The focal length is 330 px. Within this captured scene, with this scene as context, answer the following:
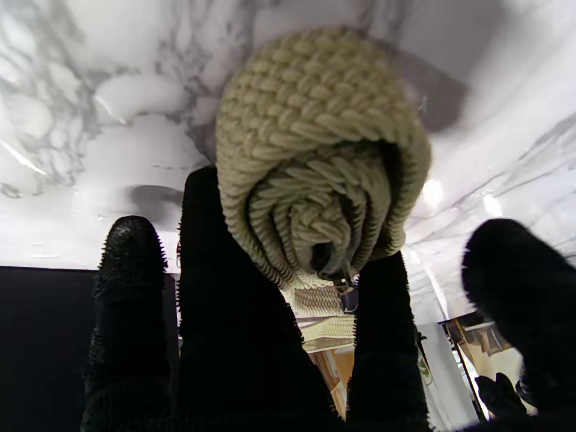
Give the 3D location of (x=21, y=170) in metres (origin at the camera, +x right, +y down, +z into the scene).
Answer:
(-0.079, -0.013, 0.098)

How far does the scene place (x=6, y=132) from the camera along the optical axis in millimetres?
85

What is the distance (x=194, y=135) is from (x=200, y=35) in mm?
32

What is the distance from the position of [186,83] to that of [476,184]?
15.3 centimetres

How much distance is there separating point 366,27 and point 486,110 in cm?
6.6

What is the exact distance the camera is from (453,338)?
2073 millimetres

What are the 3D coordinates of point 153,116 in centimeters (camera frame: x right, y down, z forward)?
(-3.7, -2.7, 9.0)

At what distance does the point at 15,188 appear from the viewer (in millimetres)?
103

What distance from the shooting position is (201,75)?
3.24 inches

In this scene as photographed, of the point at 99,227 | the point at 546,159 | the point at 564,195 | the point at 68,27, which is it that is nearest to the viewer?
the point at 68,27

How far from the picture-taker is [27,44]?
0.068 metres

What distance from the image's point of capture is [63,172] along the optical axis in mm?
102

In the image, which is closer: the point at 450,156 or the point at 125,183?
the point at 125,183

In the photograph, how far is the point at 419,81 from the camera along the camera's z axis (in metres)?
0.098

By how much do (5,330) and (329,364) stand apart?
95.1 centimetres

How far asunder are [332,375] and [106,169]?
0.990 m

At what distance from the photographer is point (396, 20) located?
0.079m

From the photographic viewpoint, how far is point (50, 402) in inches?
5.15

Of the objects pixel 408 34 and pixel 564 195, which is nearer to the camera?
pixel 408 34

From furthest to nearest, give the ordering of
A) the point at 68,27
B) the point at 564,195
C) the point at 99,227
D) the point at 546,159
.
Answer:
1. the point at 564,195
2. the point at 546,159
3. the point at 99,227
4. the point at 68,27

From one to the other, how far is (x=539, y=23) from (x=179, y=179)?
0.386 feet

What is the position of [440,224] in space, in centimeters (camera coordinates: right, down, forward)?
(10.0, 0.5, 21.2)
